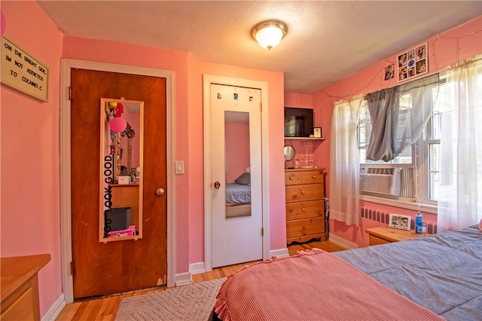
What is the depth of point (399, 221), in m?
2.131
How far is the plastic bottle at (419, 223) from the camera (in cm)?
193.7
